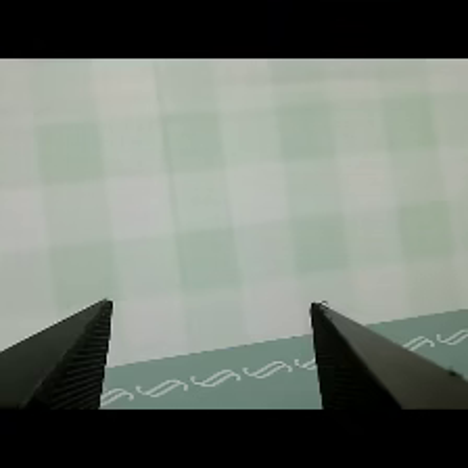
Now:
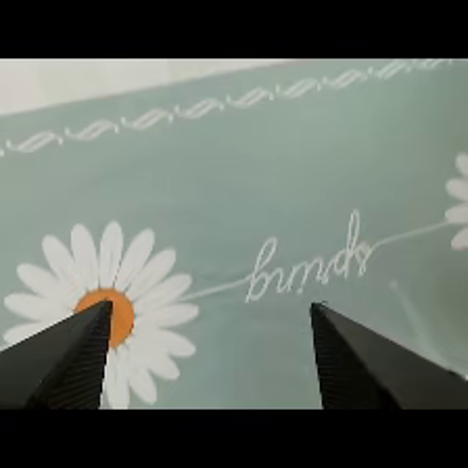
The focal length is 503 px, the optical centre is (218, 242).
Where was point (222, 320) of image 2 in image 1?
out of view
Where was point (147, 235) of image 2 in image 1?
out of view
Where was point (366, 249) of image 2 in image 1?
out of view
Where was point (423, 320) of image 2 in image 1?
out of view
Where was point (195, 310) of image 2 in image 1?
out of view
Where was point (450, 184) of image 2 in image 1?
out of view
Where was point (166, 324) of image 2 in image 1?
out of view
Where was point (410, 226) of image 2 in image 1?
out of view
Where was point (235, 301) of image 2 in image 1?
out of view
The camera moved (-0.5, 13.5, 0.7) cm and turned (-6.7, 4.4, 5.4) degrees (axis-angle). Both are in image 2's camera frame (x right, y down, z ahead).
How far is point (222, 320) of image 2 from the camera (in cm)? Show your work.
Match in image 1: out of view, so can't triangulate
Estimated depth ≈ 33.4 cm
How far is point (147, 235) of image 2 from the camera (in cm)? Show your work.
Match in image 1: out of view, so can't triangulate
Estimated depth ≈ 31.9 cm
